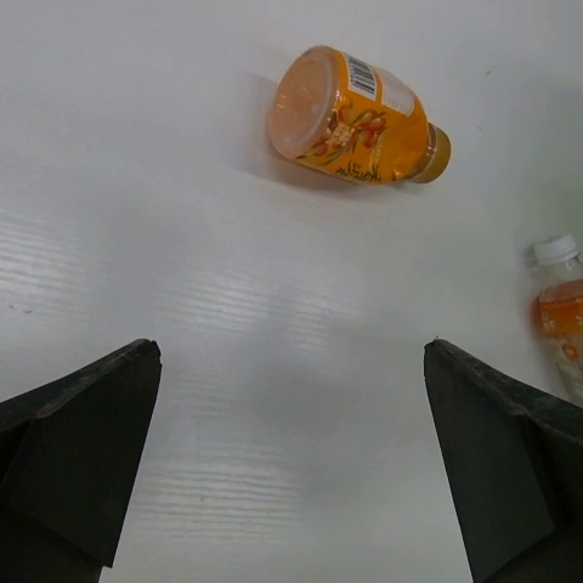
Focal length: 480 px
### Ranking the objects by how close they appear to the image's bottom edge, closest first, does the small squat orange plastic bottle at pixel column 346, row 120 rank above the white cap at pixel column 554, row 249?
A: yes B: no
B

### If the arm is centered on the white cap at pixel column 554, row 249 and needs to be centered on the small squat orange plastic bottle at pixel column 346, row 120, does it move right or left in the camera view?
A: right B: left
B

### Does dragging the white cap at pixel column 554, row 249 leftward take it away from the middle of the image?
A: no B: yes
A

